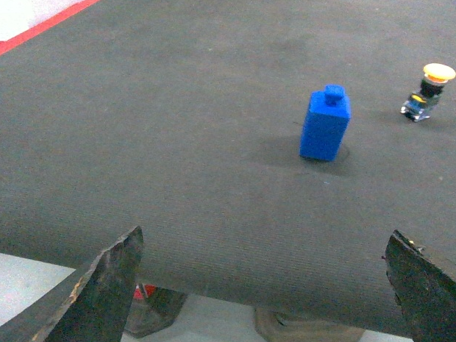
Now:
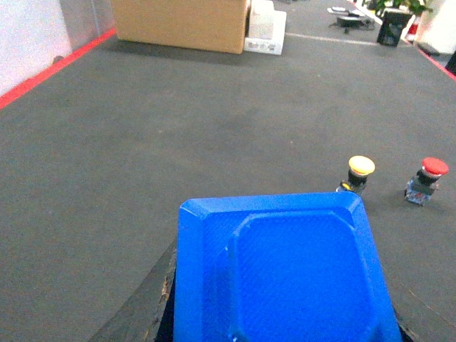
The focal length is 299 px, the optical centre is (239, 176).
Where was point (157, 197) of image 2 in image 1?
[210, 103]
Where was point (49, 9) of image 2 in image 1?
out of view
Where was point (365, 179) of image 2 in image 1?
[441, 88]
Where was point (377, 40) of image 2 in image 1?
out of view
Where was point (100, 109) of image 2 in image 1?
[147, 29]
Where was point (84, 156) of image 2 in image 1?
[134, 66]
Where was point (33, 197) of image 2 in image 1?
[88, 96]
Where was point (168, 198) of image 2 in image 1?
[221, 104]
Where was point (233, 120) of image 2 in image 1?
[285, 44]
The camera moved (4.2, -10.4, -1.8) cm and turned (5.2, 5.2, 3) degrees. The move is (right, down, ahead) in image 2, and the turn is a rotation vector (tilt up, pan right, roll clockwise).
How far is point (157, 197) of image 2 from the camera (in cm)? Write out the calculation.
In image 1: (210, 103)
Lens distortion: small
With the camera's turn undone = (210, 103) rotated by (-5.2, -5.2, -3) degrees = (180, 133)
Parallax in y = 133 - 197 = -64 px
Pixels from centre = 133 - 176 = -43 px
Depth = (focal length * move down - pixels from centre * move ahead) / parallax = (299 * (-10.4) - (-43) * (-1.8)) / (-64) = (-3109.6 - 77.4) / (-64) = -3187 / (-64) = 49.8 cm
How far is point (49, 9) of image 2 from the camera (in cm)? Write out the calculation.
In image 1: out of view, so can't triangulate
Depth by eye ~ 84.3 cm
